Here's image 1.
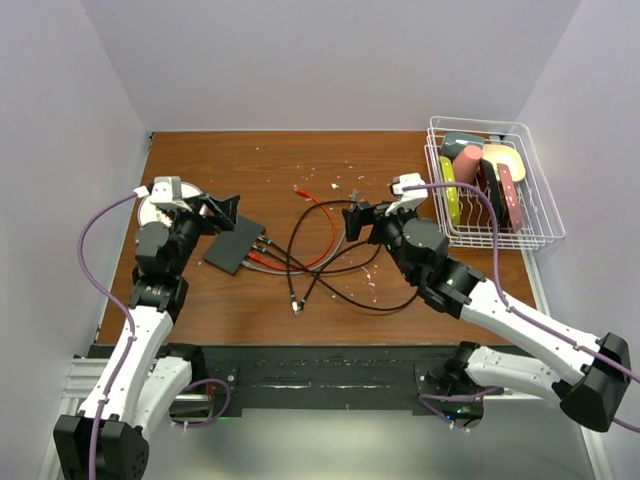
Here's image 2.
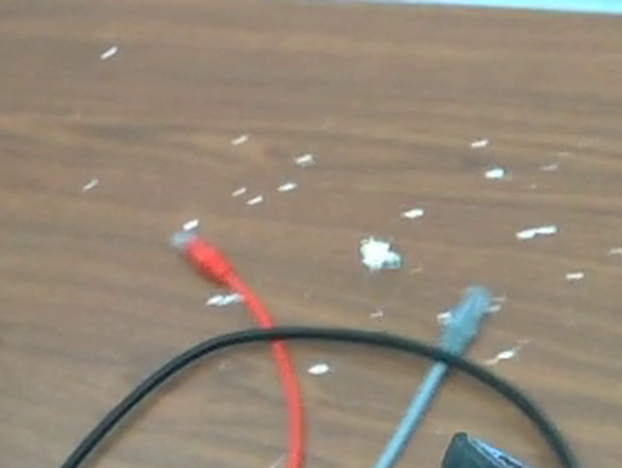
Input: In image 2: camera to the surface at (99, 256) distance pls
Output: 21.2 inches.
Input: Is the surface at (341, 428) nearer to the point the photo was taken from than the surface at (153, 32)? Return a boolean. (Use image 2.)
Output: True
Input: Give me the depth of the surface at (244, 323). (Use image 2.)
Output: 19.4 inches.
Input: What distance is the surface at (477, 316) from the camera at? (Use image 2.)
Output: 18.6 inches.
